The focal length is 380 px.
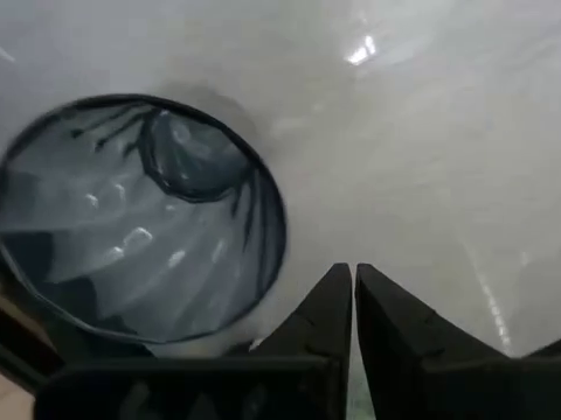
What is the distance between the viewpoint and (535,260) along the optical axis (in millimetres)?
311

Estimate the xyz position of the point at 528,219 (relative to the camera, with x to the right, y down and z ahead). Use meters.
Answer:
(0.206, 0.008, 0.293)

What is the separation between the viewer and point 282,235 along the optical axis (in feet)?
0.941

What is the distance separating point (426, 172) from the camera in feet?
0.891

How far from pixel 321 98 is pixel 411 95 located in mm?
61

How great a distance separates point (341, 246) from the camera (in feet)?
0.964

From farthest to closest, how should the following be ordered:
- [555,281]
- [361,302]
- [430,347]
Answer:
[555,281] > [361,302] > [430,347]

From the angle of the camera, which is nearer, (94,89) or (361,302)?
(361,302)

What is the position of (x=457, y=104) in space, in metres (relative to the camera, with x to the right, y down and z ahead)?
(0.123, -0.074, 0.252)

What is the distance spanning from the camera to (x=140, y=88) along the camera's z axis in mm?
240

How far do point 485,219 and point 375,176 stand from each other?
0.340ft

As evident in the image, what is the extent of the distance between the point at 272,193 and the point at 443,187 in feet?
0.424

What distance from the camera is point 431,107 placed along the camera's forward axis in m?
0.252

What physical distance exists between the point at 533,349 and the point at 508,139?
0.233 m

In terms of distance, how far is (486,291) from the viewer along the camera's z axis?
1.054 ft

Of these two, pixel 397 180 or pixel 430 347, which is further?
pixel 397 180

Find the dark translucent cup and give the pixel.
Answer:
(142, 222)

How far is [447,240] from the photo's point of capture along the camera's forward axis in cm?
29.7
